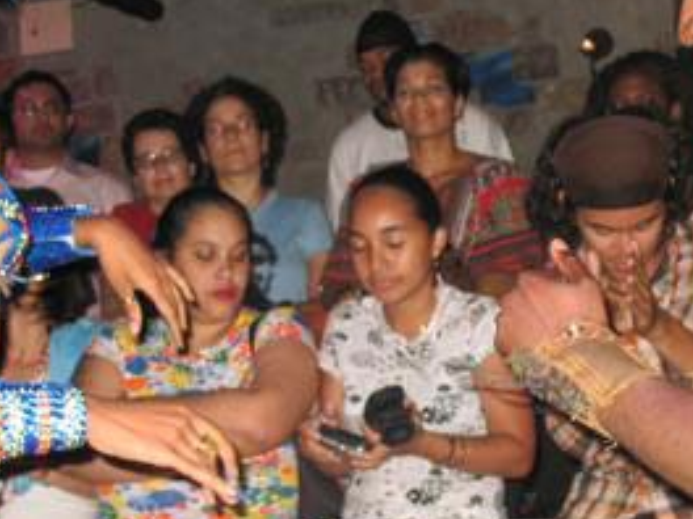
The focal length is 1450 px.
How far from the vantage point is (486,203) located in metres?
4.52

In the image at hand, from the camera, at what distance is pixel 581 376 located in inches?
66.9

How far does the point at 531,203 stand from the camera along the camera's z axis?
12.4 ft

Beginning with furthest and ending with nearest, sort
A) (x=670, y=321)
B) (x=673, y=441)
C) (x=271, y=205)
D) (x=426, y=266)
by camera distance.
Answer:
(x=271, y=205)
(x=426, y=266)
(x=670, y=321)
(x=673, y=441)

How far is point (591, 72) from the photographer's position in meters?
8.36

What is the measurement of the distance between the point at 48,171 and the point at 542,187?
2.83 meters

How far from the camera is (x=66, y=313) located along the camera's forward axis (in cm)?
418

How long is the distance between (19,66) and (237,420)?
7.00 m

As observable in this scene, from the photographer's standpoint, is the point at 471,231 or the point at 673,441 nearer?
the point at 673,441

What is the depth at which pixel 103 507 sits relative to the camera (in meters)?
3.63

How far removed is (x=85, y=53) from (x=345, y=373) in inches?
252

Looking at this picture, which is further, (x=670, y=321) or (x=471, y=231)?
(x=471, y=231)

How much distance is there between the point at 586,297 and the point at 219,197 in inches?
87.3

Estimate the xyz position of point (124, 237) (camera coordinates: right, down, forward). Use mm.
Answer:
(-389, -39, 2579)

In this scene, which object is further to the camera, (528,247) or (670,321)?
(528,247)

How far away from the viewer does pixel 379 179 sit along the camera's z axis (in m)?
3.96

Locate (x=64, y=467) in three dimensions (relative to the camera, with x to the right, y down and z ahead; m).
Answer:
(-0.70, 0.52, 3.63)

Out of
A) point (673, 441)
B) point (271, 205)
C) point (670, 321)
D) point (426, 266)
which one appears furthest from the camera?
point (271, 205)

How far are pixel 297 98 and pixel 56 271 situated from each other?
514 cm

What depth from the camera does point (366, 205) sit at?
3.92 metres

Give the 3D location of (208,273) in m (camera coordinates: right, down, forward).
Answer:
(-0.36, 0.04, 3.84)

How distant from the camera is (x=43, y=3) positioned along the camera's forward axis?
983 cm

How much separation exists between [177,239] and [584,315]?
7.30ft
